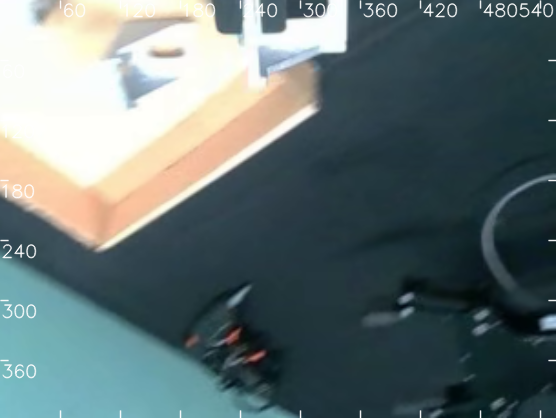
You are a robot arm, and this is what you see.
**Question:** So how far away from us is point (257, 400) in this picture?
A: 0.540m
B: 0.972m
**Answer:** A

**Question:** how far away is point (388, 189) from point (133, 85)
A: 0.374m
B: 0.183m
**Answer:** B

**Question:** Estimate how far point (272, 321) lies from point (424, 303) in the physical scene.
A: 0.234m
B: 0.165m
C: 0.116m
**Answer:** A

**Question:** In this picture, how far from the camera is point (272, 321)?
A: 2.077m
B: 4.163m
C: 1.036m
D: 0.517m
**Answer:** D

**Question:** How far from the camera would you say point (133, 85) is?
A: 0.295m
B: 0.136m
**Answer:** A

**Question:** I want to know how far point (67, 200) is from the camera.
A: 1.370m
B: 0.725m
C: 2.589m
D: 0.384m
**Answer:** D

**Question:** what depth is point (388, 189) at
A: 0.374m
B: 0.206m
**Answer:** A

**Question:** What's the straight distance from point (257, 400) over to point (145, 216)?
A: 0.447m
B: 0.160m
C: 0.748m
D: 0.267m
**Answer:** D

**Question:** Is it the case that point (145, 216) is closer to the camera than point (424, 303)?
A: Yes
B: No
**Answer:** B

